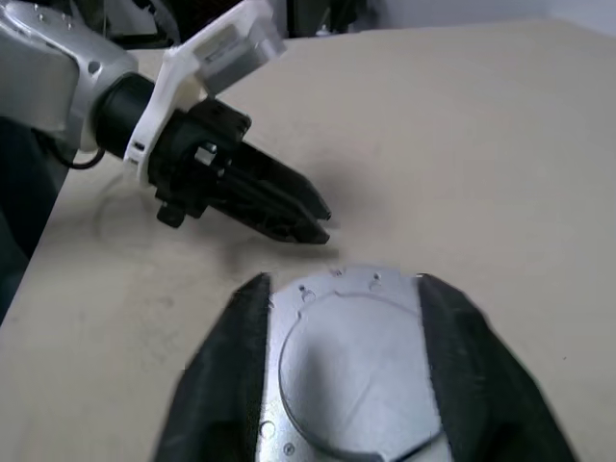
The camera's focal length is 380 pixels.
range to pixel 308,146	32.7 cm.
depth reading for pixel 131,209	27.5 cm.
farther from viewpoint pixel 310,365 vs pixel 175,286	Pixel 175,286.
